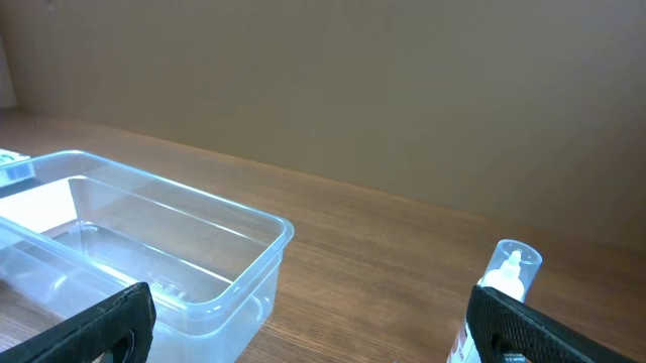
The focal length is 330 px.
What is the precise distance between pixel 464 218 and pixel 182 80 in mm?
617

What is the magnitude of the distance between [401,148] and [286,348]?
40.3 cm

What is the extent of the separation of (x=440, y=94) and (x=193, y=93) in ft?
1.600

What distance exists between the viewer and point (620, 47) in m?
0.444

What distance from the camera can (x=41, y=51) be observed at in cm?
77.2

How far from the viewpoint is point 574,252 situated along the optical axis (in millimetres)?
510

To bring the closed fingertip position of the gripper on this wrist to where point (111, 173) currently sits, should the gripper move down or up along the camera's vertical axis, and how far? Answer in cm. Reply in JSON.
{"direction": "up", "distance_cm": 4.2}

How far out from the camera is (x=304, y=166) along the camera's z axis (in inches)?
26.22

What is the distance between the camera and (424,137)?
57.0 cm

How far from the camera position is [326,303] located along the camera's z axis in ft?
1.157

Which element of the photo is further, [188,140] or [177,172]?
[188,140]

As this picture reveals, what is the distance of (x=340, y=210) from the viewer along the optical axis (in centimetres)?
54.5

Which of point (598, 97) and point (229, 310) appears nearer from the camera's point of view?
point (229, 310)

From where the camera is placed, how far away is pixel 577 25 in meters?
0.448

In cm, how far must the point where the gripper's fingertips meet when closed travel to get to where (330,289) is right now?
29.3

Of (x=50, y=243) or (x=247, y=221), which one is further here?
(x=247, y=221)

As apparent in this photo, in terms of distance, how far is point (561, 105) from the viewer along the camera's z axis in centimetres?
48.9

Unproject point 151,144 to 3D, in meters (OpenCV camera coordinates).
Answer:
(-0.369, -0.078, 0.715)

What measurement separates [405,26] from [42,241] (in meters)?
0.525

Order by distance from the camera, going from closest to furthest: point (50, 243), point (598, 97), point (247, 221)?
1. point (50, 243)
2. point (247, 221)
3. point (598, 97)

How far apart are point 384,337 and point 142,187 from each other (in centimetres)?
30.5

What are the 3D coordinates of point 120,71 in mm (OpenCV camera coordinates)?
(-442, -242, 720)

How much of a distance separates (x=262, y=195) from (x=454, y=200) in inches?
13.58

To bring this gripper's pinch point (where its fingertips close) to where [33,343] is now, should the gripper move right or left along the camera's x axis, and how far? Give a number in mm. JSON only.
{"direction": "left", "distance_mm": 52}

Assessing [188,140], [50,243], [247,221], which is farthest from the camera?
[188,140]

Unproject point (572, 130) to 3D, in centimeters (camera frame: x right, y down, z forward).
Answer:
(38.7, -7.6, 49.7)

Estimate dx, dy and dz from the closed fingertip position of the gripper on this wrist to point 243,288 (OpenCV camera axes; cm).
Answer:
(-5.2, 4.0, 13.0)
